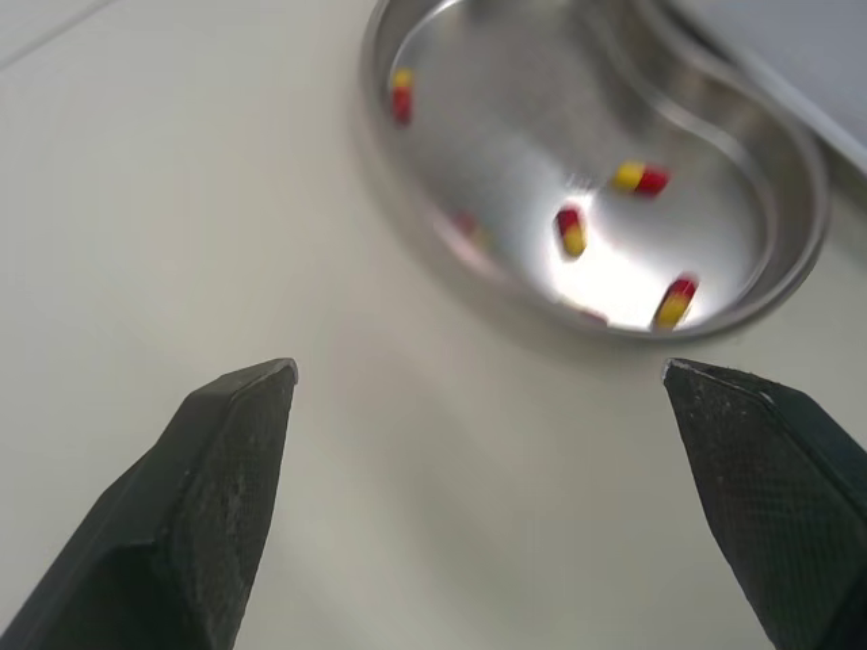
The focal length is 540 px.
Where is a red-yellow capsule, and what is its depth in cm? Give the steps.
Pixel: (637, 176)
Edges: (617, 173), (665, 185)
Size in pixels = √((665 - 617)² + (185 - 173)²) = 49 px
True size ≈ 1.8 cm
Distance from the camera = focal length × true size / size in pixels = 540 × 1.8 / 49 = 19.8 cm
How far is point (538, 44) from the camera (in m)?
0.215
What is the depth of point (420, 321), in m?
0.185
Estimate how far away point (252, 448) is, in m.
0.078
